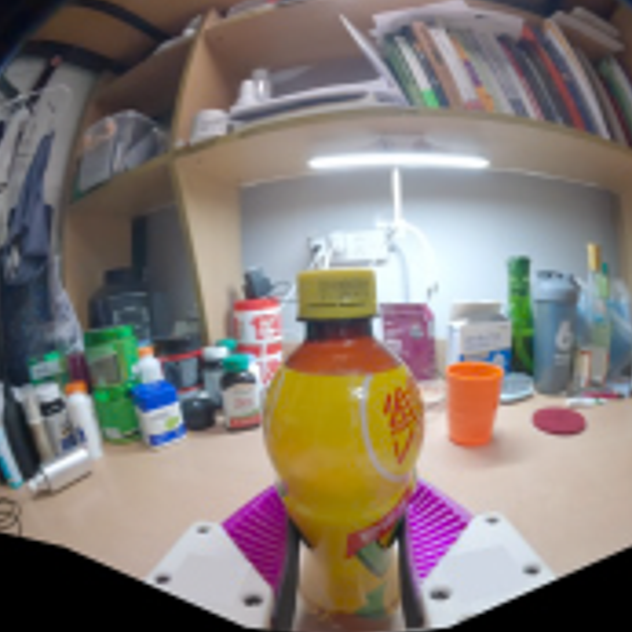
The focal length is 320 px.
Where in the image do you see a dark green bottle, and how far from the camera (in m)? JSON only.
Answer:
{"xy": [520, 316], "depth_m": 0.518}

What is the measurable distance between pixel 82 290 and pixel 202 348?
38.0 centimetres

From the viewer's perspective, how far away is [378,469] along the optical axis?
3.19 inches

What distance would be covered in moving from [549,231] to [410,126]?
0.547 m

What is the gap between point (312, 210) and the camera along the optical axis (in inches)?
31.78

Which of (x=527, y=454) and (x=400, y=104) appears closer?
(x=527, y=454)

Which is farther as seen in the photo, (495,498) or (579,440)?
(579,440)

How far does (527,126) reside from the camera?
0.331m

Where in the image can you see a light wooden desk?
(615, 484)

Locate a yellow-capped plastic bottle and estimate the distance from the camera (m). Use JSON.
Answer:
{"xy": [341, 436], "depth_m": 0.081}

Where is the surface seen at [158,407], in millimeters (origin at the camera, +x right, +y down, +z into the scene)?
(-221, 119, 391)

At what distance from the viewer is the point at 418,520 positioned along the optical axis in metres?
0.088

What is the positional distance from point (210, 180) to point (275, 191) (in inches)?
10.53

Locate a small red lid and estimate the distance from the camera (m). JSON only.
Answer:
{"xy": [557, 421], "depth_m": 0.339}

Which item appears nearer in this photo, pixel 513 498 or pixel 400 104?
pixel 513 498

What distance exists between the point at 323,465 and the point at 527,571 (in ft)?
0.224

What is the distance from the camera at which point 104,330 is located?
410mm

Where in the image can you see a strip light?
(396, 162)

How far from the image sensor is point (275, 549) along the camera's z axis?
0.080m

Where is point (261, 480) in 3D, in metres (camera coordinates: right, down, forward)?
(-0.065, 0.178, 0.316)

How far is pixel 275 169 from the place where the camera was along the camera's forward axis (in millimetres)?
613

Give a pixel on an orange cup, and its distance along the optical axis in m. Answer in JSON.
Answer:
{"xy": [476, 403], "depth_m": 0.330}

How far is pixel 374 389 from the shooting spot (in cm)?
8.3
